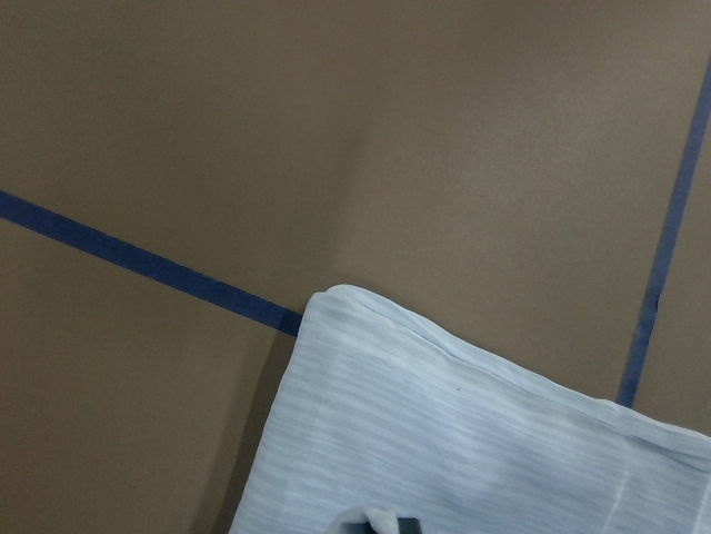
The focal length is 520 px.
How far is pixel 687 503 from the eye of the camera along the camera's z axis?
25.4 centimetres

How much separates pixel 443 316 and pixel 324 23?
147 mm

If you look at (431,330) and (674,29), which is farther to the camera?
(674,29)

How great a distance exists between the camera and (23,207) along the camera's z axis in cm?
20.3

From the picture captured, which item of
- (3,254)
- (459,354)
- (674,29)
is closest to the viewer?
(3,254)

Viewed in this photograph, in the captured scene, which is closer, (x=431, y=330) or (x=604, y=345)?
(x=431, y=330)

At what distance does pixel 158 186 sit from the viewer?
216 mm

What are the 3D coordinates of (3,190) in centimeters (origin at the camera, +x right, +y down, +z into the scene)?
(-13.9, -3.1, 20.3)

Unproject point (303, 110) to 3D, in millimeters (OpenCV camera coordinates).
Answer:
(-24, -72, 234)

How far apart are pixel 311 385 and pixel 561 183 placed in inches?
6.28

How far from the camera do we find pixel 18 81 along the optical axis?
20.8cm

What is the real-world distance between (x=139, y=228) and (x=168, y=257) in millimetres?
16

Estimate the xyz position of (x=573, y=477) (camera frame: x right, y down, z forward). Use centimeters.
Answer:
(10.3, 9.8, 24.3)

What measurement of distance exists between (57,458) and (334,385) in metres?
0.111

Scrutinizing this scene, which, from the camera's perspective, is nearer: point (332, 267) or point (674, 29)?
point (332, 267)

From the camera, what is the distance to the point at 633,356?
0.260m

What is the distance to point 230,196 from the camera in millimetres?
222

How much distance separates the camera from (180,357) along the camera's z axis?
0.210m

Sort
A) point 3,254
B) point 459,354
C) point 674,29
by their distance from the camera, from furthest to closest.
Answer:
point 674,29, point 459,354, point 3,254

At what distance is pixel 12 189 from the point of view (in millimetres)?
204

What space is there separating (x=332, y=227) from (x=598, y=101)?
0.159 metres

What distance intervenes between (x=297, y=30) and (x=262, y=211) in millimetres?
86

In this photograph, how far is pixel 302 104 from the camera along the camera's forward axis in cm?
23.4
